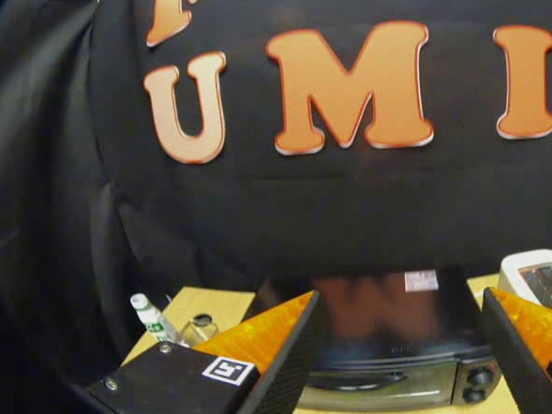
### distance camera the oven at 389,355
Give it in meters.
Close to 0.27 metres.

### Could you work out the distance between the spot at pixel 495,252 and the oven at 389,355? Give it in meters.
Around 0.52 metres, point to point.

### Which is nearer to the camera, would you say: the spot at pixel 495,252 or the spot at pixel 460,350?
Should be the spot at pixel 460,350.

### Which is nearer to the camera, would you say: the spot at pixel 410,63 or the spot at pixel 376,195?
The spot at pixel 410,63 is closer.

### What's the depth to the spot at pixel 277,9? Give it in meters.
Estimated at 0.58 metres.

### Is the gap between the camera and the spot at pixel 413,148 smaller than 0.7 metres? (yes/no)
yes

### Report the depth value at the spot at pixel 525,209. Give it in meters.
It's 0.53 metres away.

